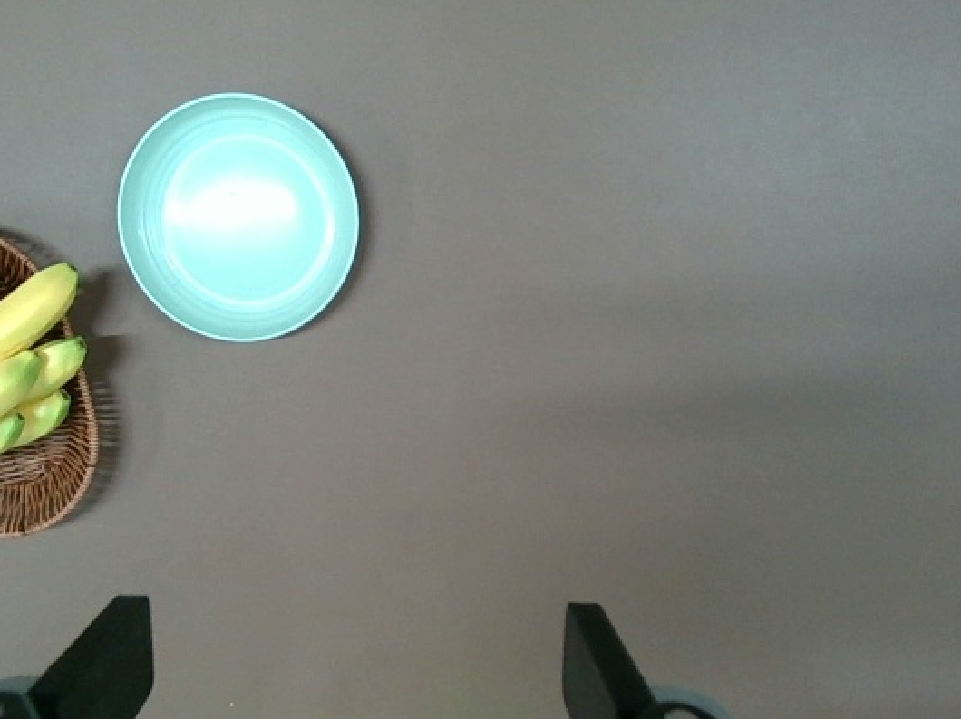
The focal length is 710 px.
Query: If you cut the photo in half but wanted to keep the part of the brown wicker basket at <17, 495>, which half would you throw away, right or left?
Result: Right
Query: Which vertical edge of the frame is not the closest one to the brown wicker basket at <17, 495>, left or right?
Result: Right
